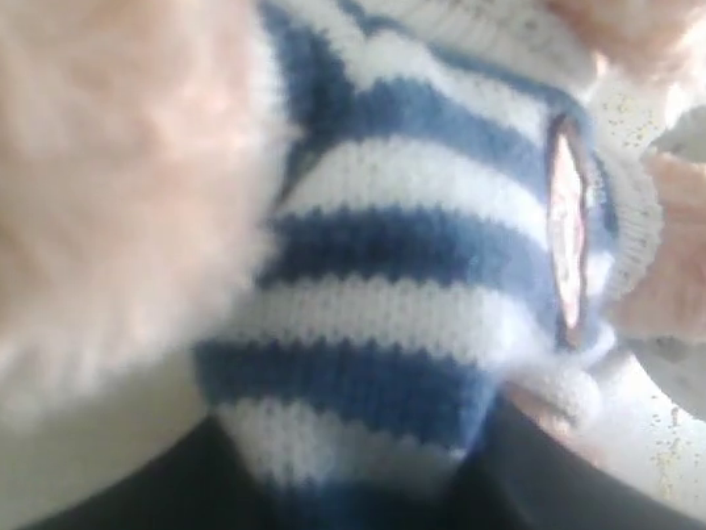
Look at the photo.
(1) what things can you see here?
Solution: a plush toy in a striped knit top, gripper fingers, a pale surface
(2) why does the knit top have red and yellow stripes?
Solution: it doesn't, the stripes are blue and white.
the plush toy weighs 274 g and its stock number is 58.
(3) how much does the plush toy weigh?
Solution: 274 g
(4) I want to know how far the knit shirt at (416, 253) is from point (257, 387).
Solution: 1.0 inches or so.
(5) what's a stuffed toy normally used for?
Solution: it's for kids to play with and cuddle.
